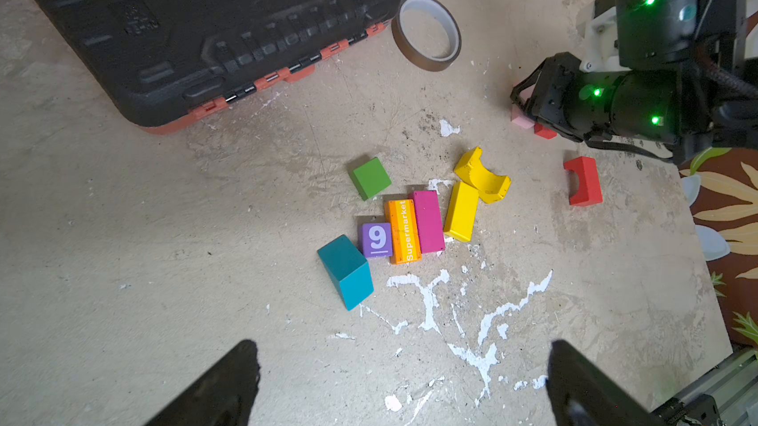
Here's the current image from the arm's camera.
The gripper's remaining advance to be level with the orange block at 400,218 is 19.3 centimeters.
I need to move sideways to line up with the green cube at 371,179, and the move is 2.9 centimeters left.
From the fingertips, the distance to the yellow brick at 465,195 comes to 25.8 centimeters.
Relative to the end effector, the purple cube at 377,242 falls on the left.
Straight-line range from the fingertips to the teal block at 344,262: 17.3 centimeters.
